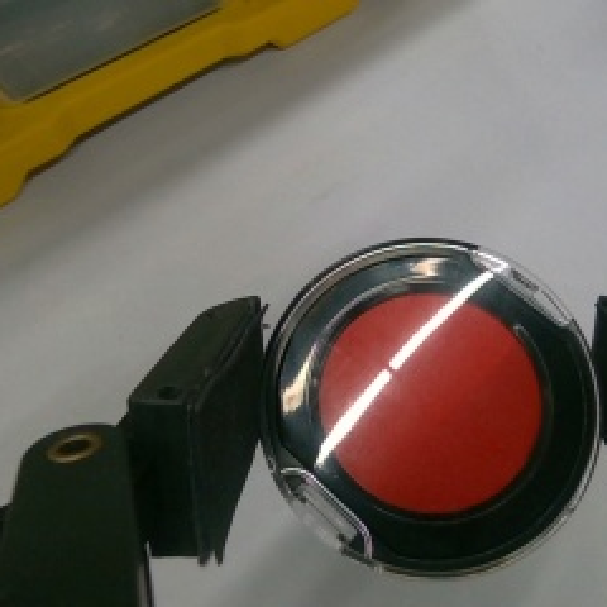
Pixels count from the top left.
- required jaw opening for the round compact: 5.0 cm.
